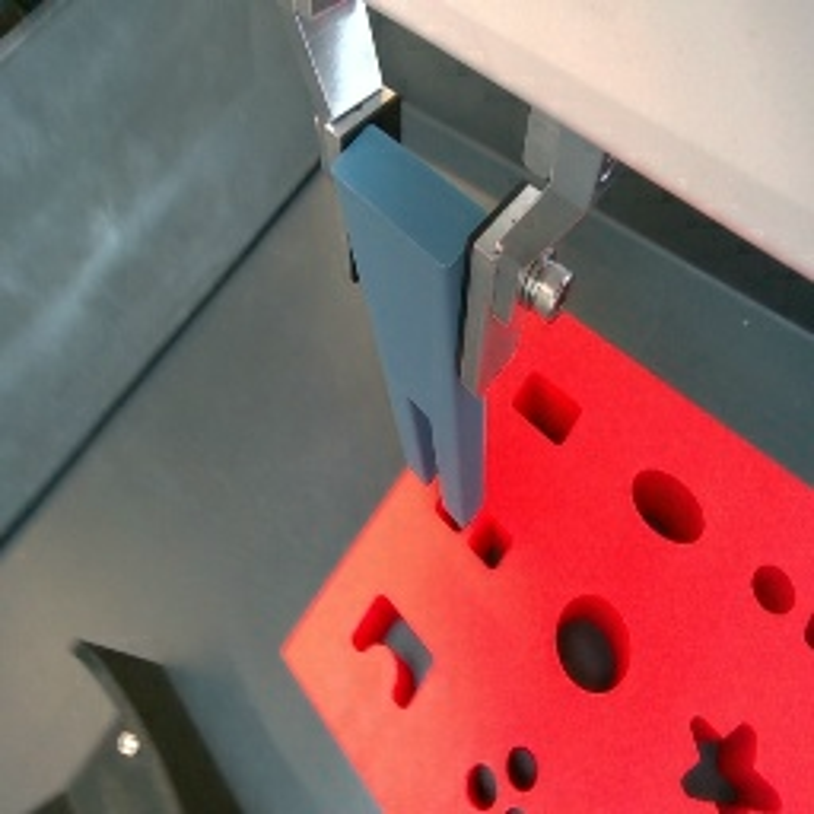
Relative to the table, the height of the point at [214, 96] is 66 mm.
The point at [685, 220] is 30 mm above the table.
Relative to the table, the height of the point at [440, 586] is 50 mm.
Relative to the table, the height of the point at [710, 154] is 271 mm.
